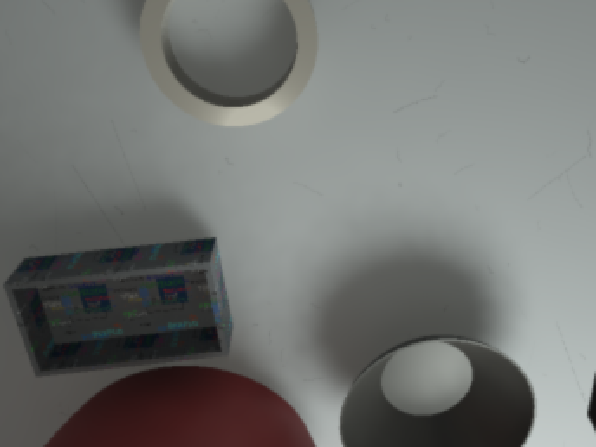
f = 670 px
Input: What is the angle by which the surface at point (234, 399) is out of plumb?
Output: 13°
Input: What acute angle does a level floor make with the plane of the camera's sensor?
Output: 25°
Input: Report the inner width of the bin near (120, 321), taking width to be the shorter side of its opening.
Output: 6 cm
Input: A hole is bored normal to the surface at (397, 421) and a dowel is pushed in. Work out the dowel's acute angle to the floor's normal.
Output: 48°
